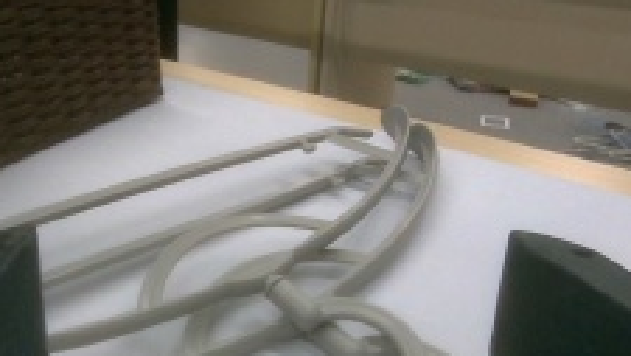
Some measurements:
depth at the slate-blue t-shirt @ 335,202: Slate-blue t-shirt not found.
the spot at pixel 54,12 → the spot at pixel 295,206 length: 22.7 cm.
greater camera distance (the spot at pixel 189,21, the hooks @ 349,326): The spot at pixel 189,21.
